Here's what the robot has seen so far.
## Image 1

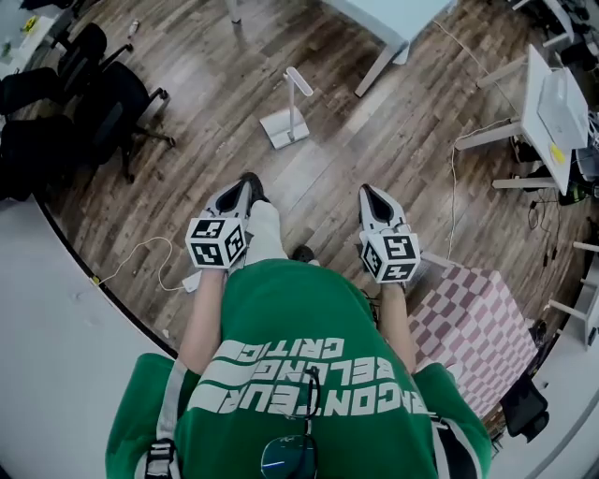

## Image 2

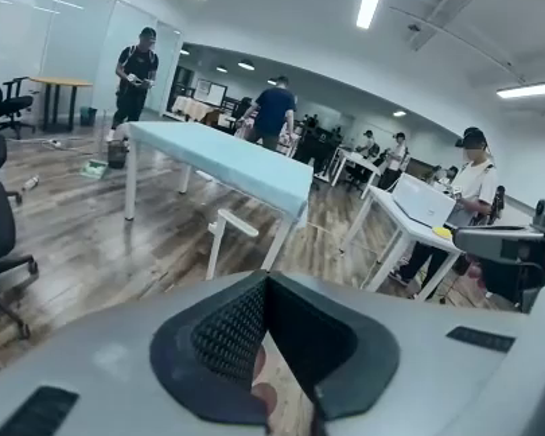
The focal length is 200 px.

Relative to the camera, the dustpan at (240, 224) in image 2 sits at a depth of forty-nine centimetres.
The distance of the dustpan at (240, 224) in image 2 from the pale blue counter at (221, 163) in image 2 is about sixty centimetres.
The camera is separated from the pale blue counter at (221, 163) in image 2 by ninety-nine centimetres.
